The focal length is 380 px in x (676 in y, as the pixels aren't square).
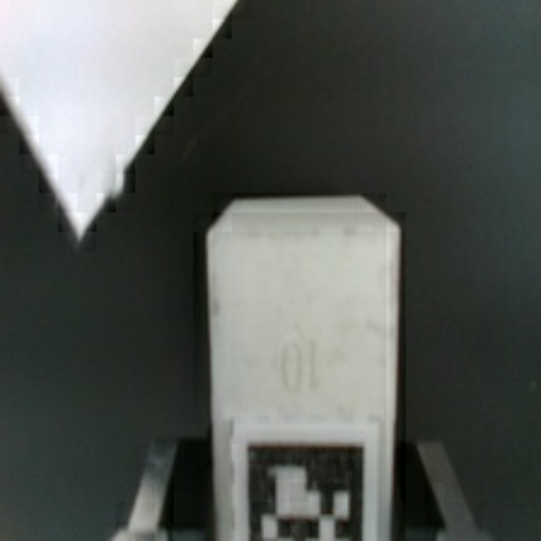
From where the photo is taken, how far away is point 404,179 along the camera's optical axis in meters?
0.091

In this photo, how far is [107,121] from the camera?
0.090 metres

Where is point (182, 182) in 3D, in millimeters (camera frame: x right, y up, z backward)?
(-22, 11, -91)

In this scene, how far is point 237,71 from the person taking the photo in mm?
88

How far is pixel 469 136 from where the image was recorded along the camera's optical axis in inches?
3.52

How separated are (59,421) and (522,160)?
0.393ft

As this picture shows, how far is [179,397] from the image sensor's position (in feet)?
0.320

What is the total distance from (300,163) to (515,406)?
0.065 m

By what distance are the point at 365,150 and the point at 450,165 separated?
0.066 ft

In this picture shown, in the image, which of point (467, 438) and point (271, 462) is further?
point (467, 438)

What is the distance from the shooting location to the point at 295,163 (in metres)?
0.091

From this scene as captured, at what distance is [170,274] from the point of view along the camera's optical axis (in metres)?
0.094

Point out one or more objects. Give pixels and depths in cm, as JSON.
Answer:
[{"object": "leg", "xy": [300, 315], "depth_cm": 6.1}]

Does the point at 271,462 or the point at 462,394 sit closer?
the point at 271,462

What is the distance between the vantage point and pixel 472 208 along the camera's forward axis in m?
0.091

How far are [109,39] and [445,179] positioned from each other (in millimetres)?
80

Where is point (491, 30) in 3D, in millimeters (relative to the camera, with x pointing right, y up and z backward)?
(49, 30, -87)
